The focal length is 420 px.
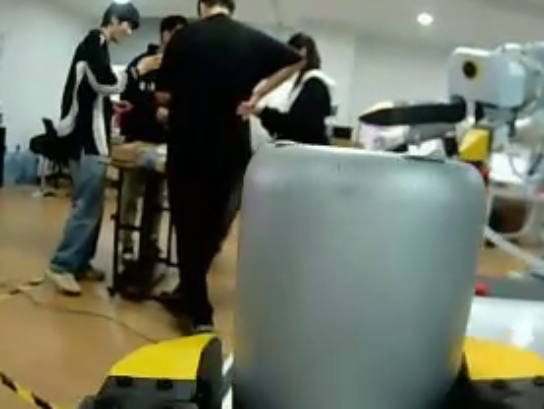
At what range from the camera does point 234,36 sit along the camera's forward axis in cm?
168.0

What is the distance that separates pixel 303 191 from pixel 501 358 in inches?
2.41

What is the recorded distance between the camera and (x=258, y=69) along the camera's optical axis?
1699 millimetres

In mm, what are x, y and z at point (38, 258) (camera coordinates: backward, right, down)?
(-2491, -1592, 395)

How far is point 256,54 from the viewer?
5.515 ft

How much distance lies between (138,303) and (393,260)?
2.336 m

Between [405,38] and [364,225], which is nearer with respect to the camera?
[364,225]

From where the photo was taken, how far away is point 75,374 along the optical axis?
1420 mm

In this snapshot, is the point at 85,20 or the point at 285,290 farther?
the point at 85,20

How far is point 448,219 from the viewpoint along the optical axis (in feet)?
0.229

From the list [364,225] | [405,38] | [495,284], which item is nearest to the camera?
[364,225]

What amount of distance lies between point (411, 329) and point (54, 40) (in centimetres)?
566.8

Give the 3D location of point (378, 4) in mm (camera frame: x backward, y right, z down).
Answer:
(-3869, 1060, -2072)

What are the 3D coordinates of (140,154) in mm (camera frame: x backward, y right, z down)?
(-2067, -684, -243)

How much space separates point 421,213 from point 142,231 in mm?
2655

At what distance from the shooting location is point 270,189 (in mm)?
75

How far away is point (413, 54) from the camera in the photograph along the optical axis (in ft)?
14.640

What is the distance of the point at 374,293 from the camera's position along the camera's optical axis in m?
0.070

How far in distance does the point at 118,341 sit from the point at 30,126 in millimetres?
3883

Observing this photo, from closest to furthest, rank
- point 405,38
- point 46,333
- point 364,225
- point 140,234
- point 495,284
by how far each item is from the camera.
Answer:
point 364,225 < point 495,284 < point 46,333 < point 140,234 < point 405,38

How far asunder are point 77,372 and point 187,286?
2.453ft

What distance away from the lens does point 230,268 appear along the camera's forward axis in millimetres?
3044

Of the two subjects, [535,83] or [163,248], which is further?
[163,248]
